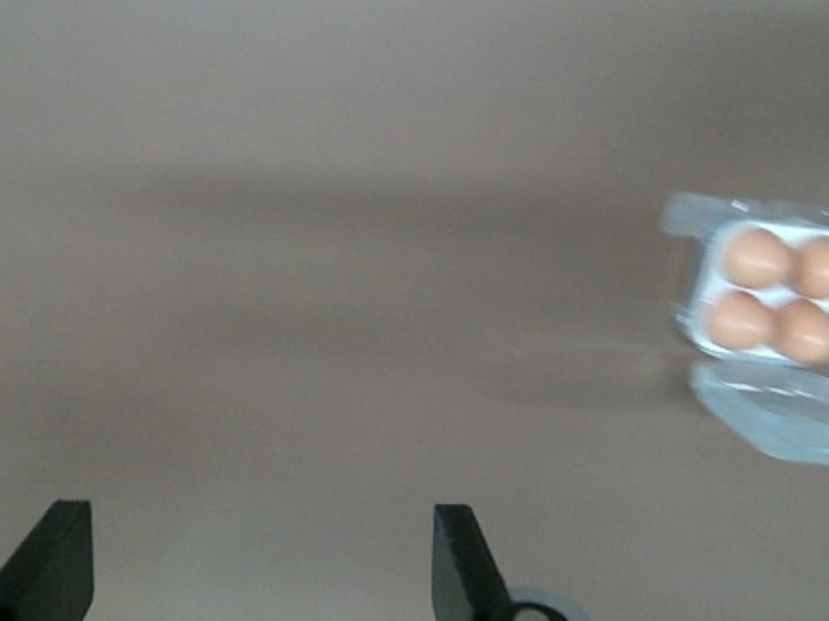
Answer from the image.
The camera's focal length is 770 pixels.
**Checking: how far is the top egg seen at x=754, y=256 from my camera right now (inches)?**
19.8 inches

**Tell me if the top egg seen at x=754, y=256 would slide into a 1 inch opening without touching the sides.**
no

